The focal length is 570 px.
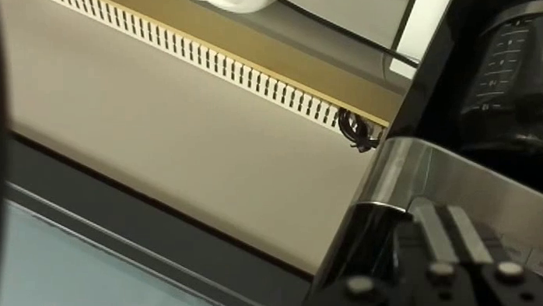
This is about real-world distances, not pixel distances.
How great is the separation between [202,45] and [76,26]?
0.207m

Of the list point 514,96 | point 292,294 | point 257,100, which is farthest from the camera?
point 257,100

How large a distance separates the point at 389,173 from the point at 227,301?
0.421 metres

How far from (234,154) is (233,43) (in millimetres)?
152

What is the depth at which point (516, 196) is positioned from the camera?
0.979 ft

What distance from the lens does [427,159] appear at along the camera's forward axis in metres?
0.317

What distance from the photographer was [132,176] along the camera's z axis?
2.526ft

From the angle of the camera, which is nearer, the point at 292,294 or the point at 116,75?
the point at 292,294

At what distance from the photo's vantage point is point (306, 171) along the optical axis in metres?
0.778

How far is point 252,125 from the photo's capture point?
0.812 meters

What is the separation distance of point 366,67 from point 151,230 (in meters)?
0.361

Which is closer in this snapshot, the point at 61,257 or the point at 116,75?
the point at 61,257

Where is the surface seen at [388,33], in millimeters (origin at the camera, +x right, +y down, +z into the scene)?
(162, -165, 782)

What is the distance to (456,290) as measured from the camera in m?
0.118

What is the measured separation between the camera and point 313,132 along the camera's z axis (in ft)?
2.653

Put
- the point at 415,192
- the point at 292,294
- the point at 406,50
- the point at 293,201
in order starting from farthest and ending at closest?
1. the point at 293,201
2. the point at 292,294
3. the point at 406,50
4. the point at 415,192

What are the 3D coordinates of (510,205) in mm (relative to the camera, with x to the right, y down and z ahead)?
(129, 28, 296)

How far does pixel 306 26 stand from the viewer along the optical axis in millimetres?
825

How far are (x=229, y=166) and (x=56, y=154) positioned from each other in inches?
8.77

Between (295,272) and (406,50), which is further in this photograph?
(295,272)

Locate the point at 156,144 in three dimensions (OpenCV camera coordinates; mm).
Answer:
(-152, -11, 794)

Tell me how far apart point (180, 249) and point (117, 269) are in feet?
0.327

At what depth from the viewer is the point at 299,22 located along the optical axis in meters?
0.827
